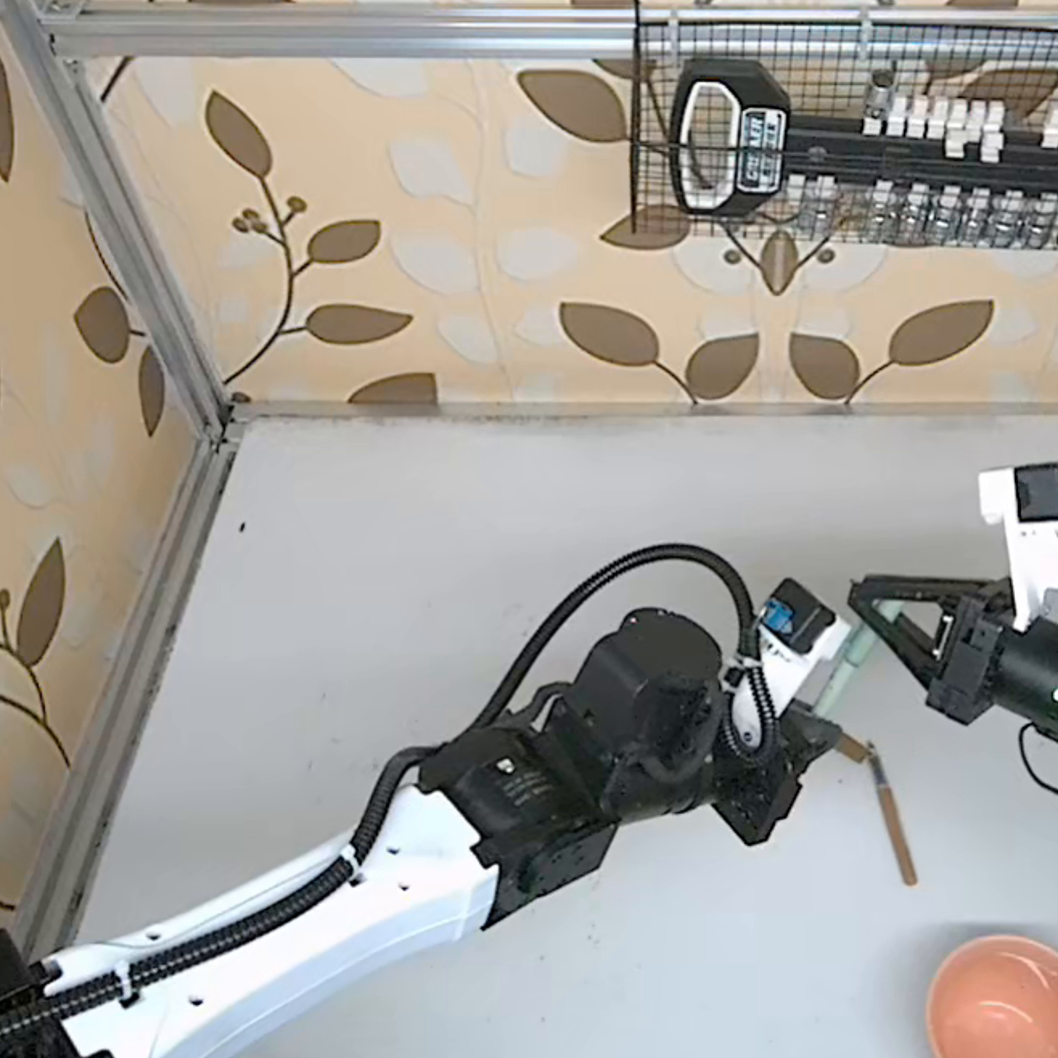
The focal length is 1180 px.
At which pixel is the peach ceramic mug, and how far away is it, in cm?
(1023, 1023), 83.2 cm
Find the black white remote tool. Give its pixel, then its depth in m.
(735, 140), 0.844 m
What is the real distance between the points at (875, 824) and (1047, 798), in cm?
28.0
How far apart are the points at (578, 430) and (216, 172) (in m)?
0.41
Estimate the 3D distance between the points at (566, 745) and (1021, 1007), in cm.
43.7
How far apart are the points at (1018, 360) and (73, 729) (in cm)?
95.0
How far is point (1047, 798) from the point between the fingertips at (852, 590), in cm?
16.4
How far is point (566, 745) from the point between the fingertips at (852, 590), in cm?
21.6
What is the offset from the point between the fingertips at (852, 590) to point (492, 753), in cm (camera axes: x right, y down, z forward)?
-19.5, 7.3, -14.4
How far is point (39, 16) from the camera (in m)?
0.92
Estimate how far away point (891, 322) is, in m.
1.18
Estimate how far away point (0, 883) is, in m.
0.90
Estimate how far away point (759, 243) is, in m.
1.11
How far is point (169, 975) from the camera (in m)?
0.45
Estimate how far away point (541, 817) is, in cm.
55.7
